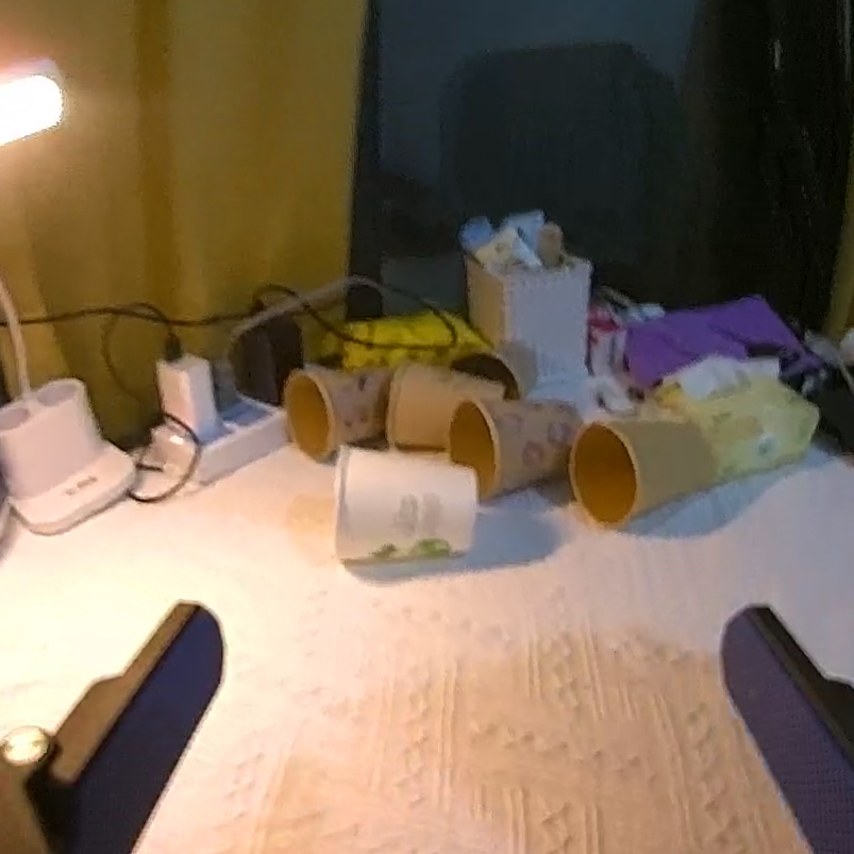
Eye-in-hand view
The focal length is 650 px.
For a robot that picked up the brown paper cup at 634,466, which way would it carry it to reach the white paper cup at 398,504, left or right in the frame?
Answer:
left
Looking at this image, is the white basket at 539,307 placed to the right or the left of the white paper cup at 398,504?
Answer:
right
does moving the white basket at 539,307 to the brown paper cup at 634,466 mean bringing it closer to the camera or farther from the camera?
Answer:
closer
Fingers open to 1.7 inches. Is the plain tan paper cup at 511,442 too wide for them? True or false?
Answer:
true
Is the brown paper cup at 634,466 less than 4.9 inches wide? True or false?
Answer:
true
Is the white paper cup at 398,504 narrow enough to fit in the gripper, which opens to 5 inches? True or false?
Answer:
true
